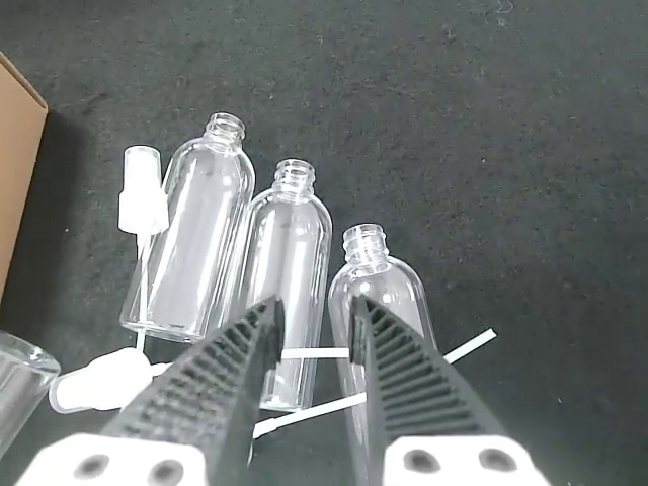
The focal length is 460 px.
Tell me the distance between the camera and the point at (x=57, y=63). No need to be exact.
269 millimeters
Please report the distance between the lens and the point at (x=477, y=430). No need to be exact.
85 millimeters
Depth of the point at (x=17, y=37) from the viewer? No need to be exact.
277 millimeters
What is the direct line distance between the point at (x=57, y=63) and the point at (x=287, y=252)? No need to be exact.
193 millimeters
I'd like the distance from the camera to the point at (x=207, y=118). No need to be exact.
248 millimeters
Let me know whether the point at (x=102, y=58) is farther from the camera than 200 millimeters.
yes
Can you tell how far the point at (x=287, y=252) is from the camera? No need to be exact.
189 millimeters
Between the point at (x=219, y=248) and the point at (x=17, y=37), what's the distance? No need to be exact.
203 millimeters
